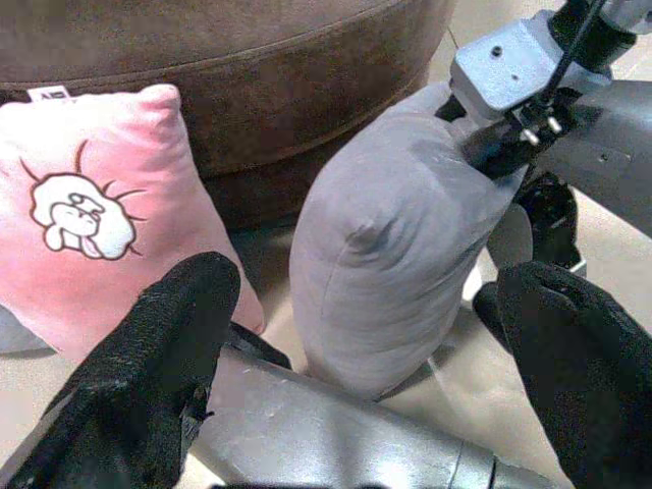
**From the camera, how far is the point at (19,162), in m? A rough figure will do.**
0.32m

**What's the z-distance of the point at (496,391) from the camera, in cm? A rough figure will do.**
60cm

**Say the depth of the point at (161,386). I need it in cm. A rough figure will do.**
6cm

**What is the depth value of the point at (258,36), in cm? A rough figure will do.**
38cm

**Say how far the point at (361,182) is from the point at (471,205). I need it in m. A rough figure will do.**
0.08m

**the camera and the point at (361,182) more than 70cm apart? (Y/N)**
N

